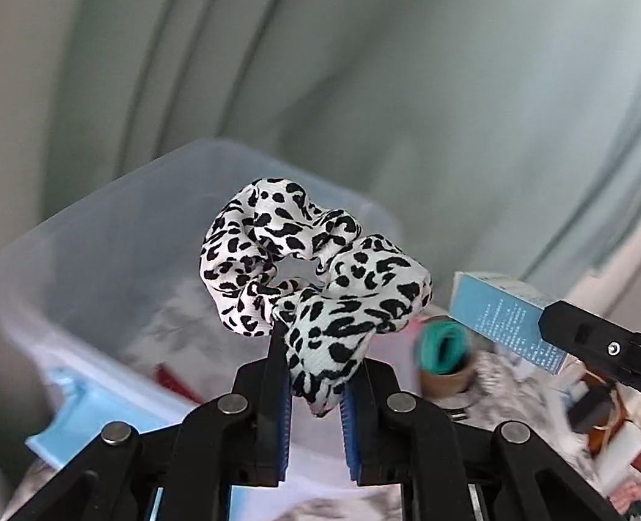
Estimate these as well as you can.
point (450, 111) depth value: 16.7 inches
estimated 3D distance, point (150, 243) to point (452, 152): 14.8 inches
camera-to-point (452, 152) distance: 17.9 inches
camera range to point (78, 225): 7.4 inches
